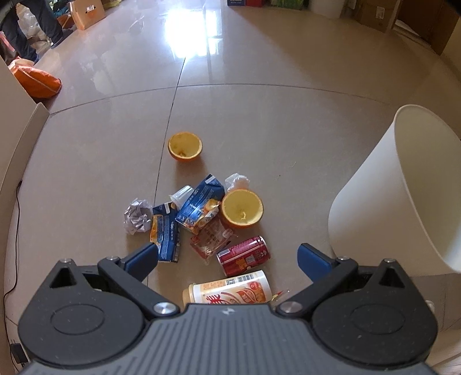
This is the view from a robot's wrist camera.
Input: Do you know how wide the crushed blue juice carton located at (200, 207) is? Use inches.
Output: roughly 2.6 inches
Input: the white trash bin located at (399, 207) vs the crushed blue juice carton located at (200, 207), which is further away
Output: the crushed blue juice carton
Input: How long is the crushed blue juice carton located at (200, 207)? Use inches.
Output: roughly 4.3 inches
